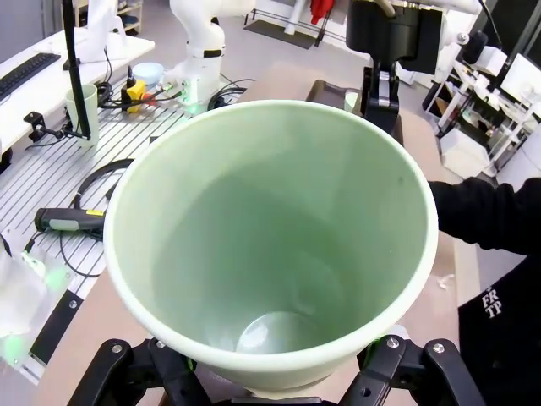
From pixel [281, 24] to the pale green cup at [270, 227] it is 450.0 cm.
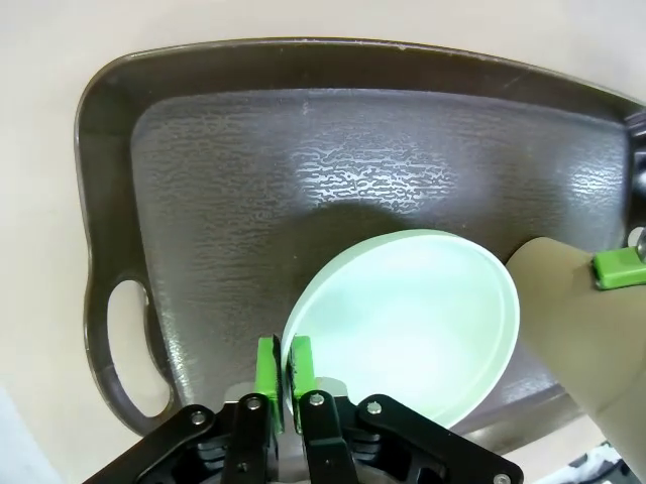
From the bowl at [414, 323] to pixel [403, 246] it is 4.5 cm.
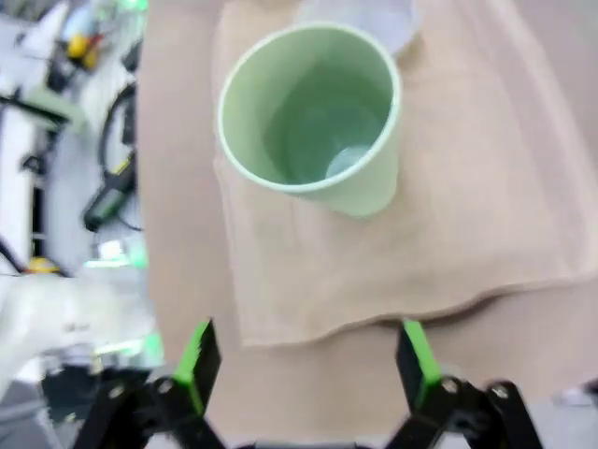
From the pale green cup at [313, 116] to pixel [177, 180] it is 21.1 cm.
